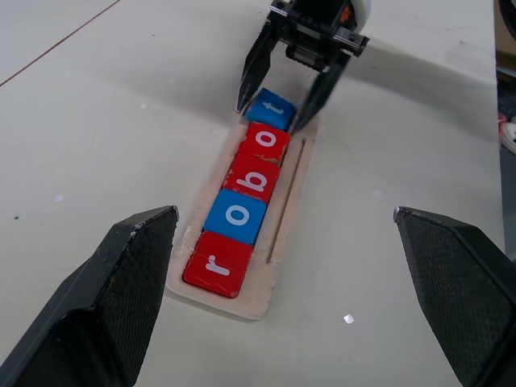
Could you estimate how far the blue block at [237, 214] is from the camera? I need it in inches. 7.8 inches
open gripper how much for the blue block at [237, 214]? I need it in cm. 3.2 centimeters
